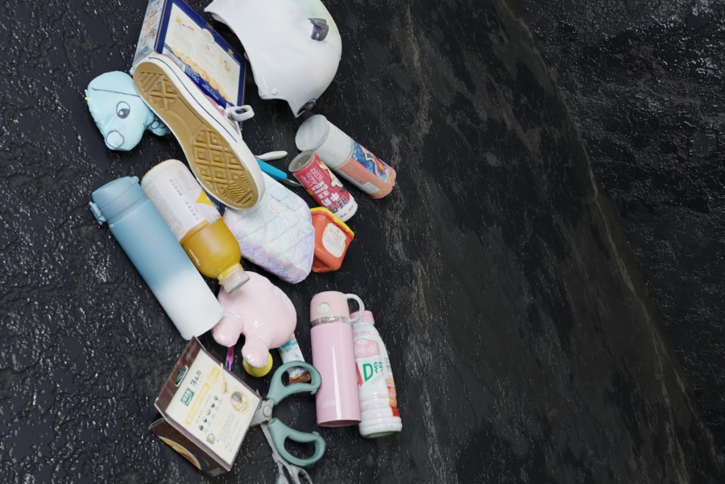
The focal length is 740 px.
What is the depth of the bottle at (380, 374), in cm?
118.6
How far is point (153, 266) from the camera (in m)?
0.89
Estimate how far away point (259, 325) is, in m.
0.98
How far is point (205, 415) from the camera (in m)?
0.87
